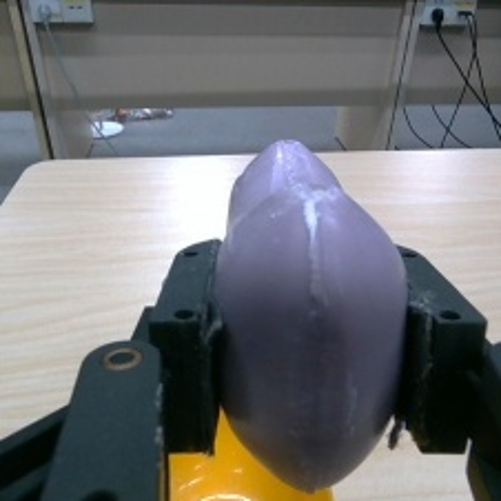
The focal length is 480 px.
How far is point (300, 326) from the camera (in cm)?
7.1
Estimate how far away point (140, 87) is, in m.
1.730
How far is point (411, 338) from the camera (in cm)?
8.1
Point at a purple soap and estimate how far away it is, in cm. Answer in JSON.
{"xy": [311, 278], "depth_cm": 7.0}
